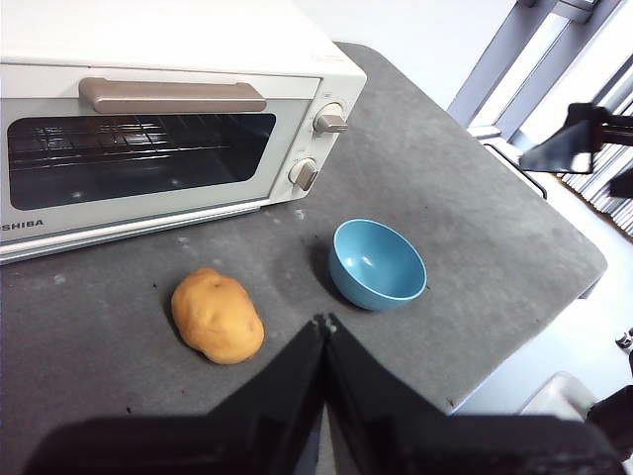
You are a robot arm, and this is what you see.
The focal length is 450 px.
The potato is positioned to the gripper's left.
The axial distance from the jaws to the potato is 9 inches.
